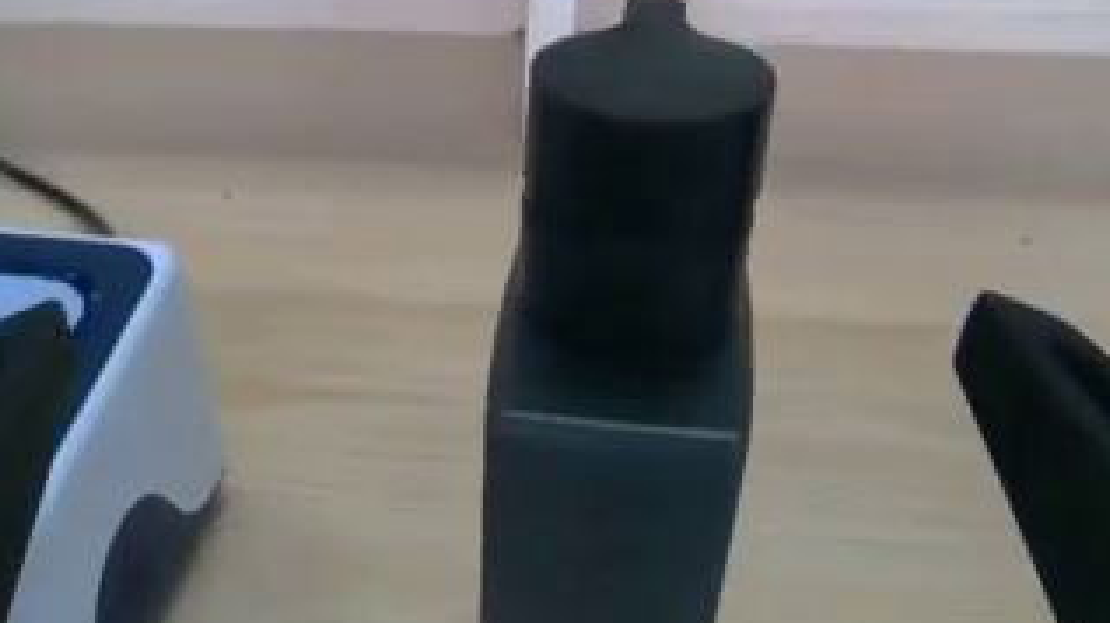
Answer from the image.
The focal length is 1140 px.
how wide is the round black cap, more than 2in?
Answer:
no
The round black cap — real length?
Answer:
1.9in
